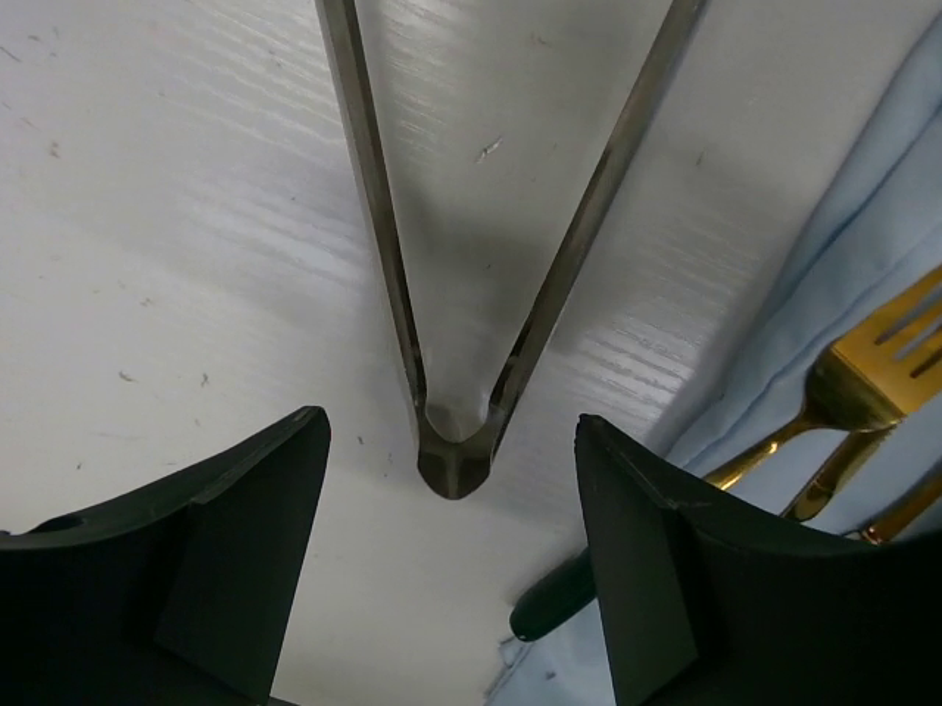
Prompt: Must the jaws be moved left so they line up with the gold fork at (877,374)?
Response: no

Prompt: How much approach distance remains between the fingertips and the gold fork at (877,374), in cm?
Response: Something like 0.6cm.

